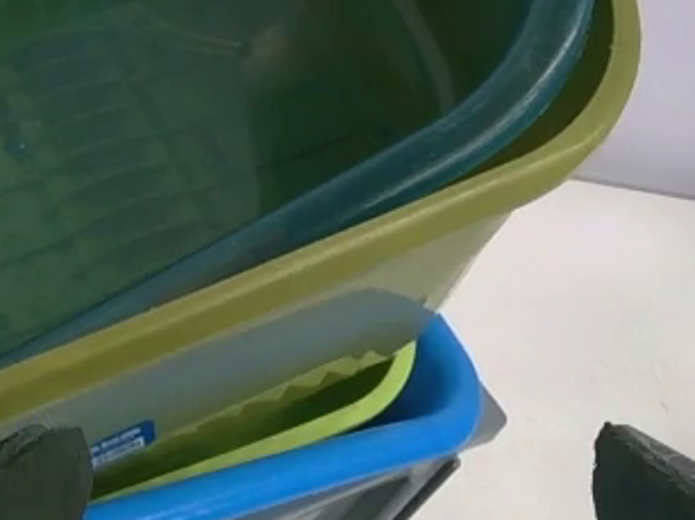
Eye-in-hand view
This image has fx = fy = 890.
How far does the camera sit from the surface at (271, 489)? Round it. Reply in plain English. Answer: In this image, the depth of the surface at (271, 489) is roughly 30 centimetres.
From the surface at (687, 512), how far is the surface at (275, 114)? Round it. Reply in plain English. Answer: The vector from the surface at (687, 512) to the surface at (275, 114) has a length of 30 centimetres.
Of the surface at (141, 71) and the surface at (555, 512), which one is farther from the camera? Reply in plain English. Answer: Given the surface at (555, 512) and the surface at (141, 71), the farther one from the lens is the surface at (555, 512).
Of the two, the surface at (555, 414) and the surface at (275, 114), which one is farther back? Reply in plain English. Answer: In this photo, of the surface at (555, 414) and the surface at (275, 114), the more distant one is the surface at (555, 414).
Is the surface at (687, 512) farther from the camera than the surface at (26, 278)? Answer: No
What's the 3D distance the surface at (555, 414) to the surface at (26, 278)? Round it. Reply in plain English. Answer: distance from the surface at (555, 414) to the surface at (26, 278) is roughly 45 centimetres
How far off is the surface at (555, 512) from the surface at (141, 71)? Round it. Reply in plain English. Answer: The surface at (555, 512) lies at a distance from the surface at (141, 71) of about 41 centimetres.
